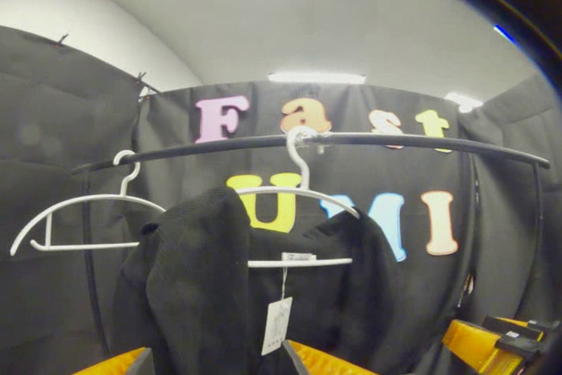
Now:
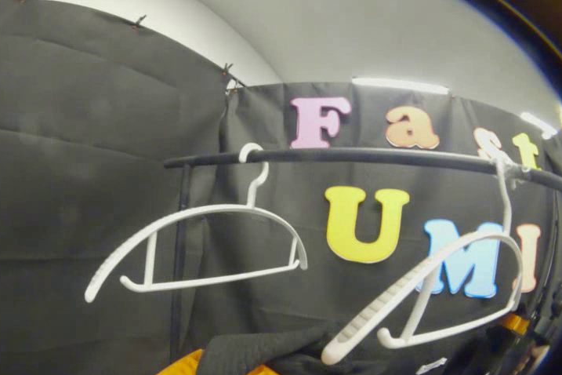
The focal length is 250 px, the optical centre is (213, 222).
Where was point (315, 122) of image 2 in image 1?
[216, 121]
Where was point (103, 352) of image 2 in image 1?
[53, 347]
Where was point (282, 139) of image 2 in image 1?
[187, 139]
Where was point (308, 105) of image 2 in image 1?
[210, 106]
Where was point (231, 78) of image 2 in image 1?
[144, 86]
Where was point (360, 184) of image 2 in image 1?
[257, 171]
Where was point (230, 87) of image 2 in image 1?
[142, 94]
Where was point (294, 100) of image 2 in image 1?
[198, 103]
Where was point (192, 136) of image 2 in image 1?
[106, 144]
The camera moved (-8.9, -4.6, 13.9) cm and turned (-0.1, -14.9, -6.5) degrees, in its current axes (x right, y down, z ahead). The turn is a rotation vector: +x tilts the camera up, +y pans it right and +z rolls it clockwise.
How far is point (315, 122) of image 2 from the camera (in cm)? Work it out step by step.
Match in image 1: (216, 121)
Lens distortion: too large to triangulate
Depth ≈ 107.0 cm
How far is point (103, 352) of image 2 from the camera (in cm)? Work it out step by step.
Match in image 1: (53, 347)
Lens distortion: too large to triangulate
Depth ≈ 78.9 cm
